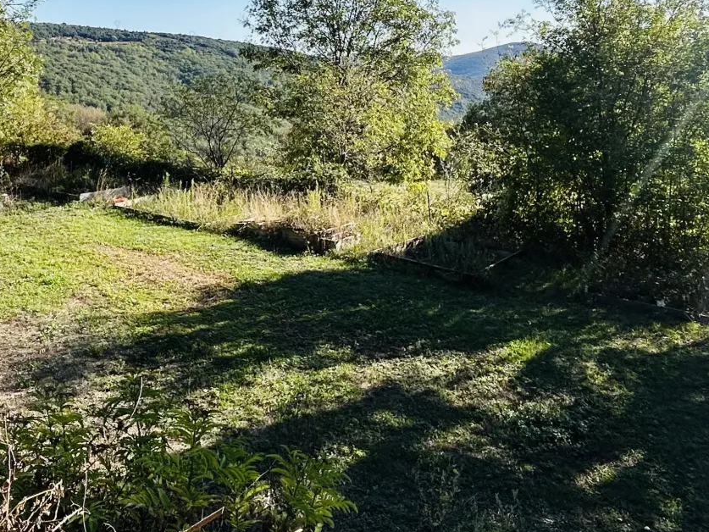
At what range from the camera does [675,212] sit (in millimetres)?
7174

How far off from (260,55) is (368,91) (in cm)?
675

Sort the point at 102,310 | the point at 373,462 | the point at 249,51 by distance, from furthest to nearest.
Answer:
the point at 249,51 → the point at 102,310 → the point at 373,462

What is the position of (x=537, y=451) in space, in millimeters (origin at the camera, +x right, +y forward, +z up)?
(1144, 4405, -1112)

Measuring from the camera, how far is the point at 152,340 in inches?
226

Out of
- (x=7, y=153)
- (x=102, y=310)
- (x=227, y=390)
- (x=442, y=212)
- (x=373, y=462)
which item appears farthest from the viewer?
(x=7, y=153)

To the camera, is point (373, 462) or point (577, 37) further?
point (577, 37)

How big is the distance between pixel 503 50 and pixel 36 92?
1208cm

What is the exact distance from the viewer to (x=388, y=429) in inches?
179

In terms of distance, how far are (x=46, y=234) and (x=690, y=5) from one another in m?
9.33

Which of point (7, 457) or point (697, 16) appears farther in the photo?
point (697, 16)

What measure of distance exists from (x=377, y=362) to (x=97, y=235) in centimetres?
572

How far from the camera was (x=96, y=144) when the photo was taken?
1286cm

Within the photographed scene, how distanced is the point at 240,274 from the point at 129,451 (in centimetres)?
517

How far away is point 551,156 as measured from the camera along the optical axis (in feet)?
24.5

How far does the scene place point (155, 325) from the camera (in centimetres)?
610

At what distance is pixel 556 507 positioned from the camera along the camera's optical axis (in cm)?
385

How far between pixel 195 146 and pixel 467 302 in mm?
10463

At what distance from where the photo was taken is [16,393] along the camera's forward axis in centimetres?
459

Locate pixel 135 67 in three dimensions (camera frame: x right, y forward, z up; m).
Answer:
(-18.54, 45.16, 16.85)

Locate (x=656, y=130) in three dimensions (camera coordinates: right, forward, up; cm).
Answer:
(332, 688, 164)

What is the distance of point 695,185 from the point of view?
275 inches
